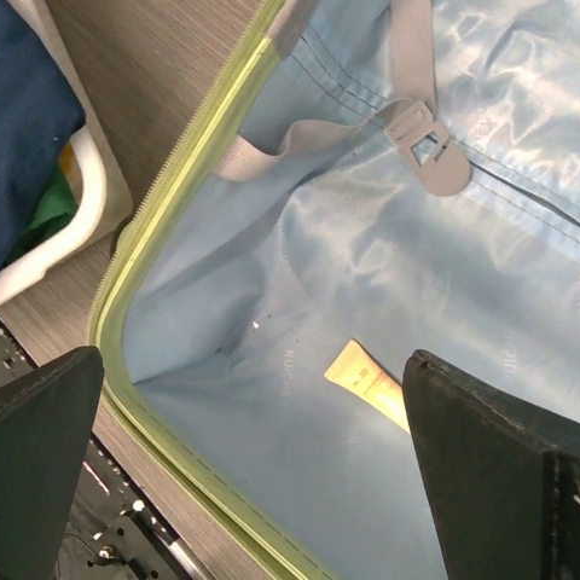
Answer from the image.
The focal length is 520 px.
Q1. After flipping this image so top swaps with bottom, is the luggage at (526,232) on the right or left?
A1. right

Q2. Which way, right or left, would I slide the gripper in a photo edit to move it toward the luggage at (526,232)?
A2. right

